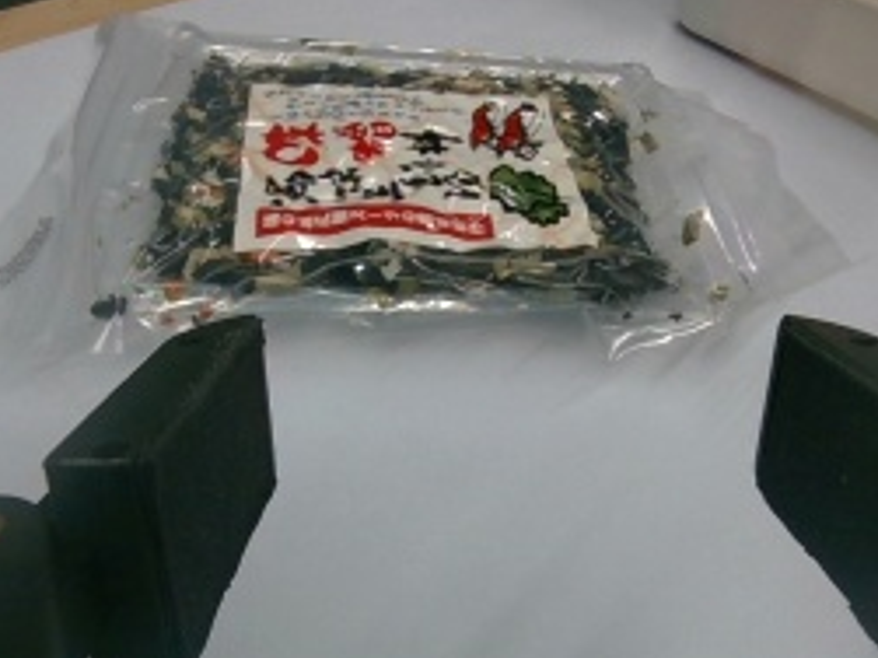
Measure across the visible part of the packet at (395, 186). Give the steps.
Actual size ≈ 26.6 cm
Edges: (37, 185), (785, 189)
Apparent size = sqrt((785 - 37)^2 + (189 - 185)^2) = 748 px
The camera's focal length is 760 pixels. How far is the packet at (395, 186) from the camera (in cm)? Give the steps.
Depth = focal length * actual size / apparent size = 760 * 26.6 / 748 = 27.0 cm
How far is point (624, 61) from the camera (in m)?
0.377
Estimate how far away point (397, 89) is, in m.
0.306
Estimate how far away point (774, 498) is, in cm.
10.2
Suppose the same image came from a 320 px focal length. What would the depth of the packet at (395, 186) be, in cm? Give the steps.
Depth = focal length * actual size / apparent size = 320 * 26.6 / 748 = 11.4 cm
